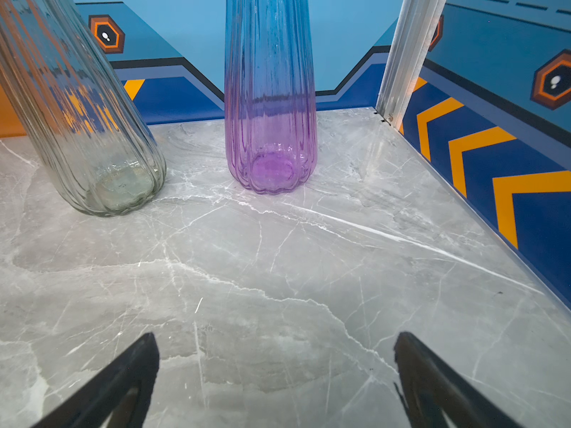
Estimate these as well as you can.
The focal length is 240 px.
(1) The spot at <304, 22> is how far from the camera? No need to be exact.
Solution: 8 inches
(2) So how far away from us is the spot at <95, 332> in this picture? No need to be exact.
Solution: 7 inches
(3) Need depth of the spot at <374, 171> from the camera. No need to be exact.
Solution: 12 inches
